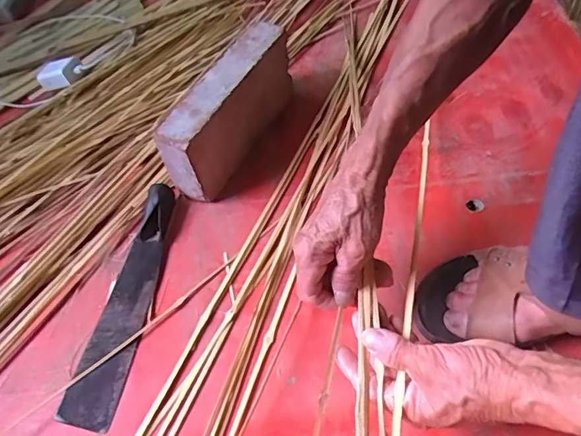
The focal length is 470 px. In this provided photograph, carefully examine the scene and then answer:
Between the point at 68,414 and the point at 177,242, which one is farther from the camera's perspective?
the point at 177,242

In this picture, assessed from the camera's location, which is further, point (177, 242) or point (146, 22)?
point (146, 22)

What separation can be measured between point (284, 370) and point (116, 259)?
0.24m

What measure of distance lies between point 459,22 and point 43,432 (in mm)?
529

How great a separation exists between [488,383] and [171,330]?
31.8 centimetres

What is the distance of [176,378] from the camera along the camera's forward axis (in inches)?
18.52

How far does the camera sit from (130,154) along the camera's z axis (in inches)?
25.32

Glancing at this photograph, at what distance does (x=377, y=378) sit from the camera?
38.0cm

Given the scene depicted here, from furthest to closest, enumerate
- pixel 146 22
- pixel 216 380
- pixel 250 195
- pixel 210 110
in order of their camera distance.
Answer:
pixel 146 22, pixel 250 195, pixel 210 110, pixel 216 380

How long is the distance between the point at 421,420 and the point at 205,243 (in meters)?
0.32

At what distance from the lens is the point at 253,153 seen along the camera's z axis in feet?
2.08

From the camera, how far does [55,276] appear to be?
55.0cm

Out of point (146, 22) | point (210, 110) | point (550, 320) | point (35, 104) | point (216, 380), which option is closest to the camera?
point (550, 320)

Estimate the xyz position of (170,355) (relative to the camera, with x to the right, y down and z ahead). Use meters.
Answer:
(-0.125, 0.142, 0.482)

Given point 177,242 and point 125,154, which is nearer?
point 177,242

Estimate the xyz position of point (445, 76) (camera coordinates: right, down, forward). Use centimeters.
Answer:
(13.0, -11.8, 39.1)

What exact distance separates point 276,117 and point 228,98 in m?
0.13

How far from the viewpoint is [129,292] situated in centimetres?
52.0

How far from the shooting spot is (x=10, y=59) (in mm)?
829

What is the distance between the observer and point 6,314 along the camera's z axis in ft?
1.73

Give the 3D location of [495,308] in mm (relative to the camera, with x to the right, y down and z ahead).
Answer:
(192, 84, 437)

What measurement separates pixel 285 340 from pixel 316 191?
190 mm

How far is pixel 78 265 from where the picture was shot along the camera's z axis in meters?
0.56
